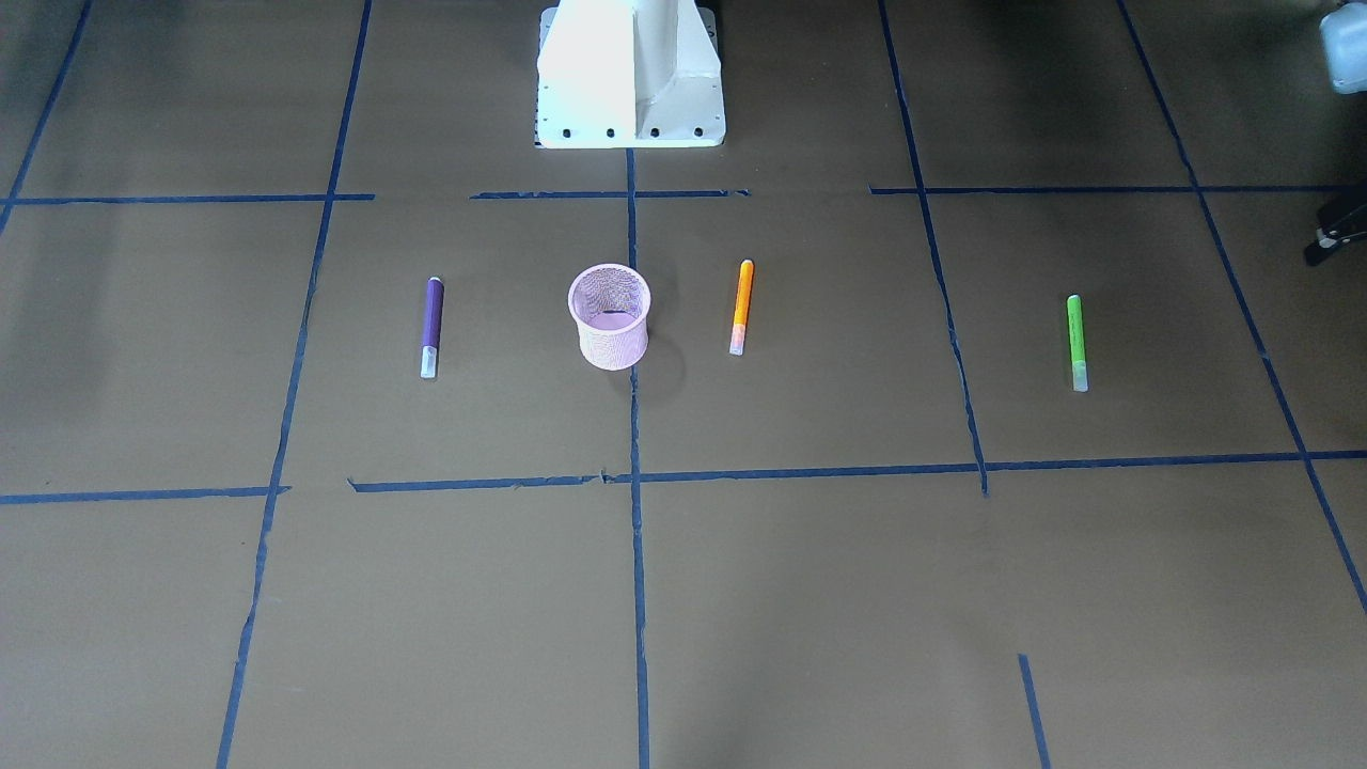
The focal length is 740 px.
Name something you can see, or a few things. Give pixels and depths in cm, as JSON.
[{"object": "orange highlighter pen", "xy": [745, 273], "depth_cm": 94.8}, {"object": "pink mesh pen holder", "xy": [609, 302], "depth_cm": 91.1}]
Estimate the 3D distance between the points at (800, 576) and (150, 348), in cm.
80.6
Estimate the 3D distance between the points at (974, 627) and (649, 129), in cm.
75.1
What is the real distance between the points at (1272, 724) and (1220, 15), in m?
1.091
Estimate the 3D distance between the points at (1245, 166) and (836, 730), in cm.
99.7
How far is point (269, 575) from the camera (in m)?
0.777
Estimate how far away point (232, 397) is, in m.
0.854
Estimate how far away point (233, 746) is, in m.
0.709
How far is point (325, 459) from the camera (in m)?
0.827
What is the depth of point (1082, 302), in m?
0.954
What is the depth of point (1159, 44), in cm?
117.3
